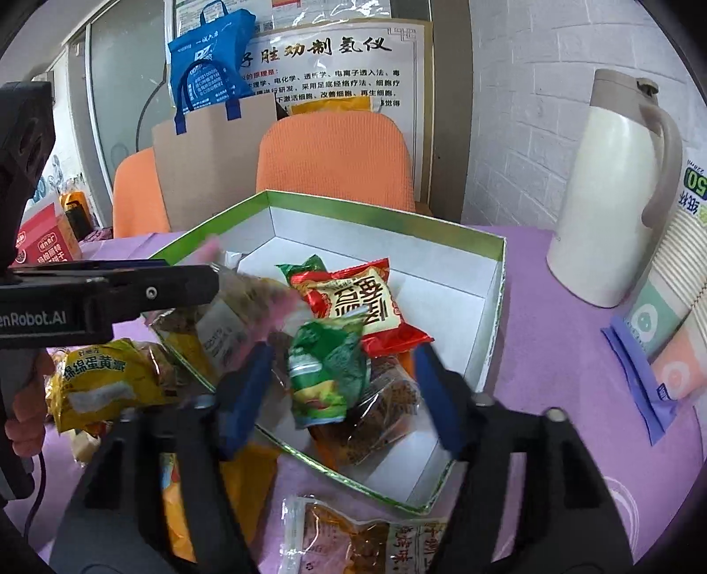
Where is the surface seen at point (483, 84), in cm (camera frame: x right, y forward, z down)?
(41.4, 56.3, -56.9)

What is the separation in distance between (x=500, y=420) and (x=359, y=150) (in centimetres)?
58.1

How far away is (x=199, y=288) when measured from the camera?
118 millimetres

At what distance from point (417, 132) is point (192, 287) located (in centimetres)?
90.0

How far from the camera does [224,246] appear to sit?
285mm

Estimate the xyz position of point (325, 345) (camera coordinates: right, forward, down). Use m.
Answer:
(-0.008, 0.124, 0.031)

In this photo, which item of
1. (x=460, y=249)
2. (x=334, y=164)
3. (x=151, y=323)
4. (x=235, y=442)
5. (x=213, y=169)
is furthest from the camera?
(x=213, y=169)

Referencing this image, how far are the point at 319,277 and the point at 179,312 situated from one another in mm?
116

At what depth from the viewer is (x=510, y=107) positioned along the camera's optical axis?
0.459m

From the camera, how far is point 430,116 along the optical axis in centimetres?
74.9

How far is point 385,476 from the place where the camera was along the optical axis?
0.123m

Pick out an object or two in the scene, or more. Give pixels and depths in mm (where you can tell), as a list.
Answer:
- box [494, 309]
- green snack packet [327, 371]: 116 mm
- red packet [357, 300]: 196 mm
- pink-edged packet [229, 305]: 139 mm

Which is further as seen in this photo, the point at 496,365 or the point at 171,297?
the point at 496,365

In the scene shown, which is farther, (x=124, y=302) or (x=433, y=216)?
(x=433, y=216)

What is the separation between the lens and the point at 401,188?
0.562 m

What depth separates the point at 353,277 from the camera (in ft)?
0.686

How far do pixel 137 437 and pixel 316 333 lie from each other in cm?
9.3

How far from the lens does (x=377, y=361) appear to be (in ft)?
0.481
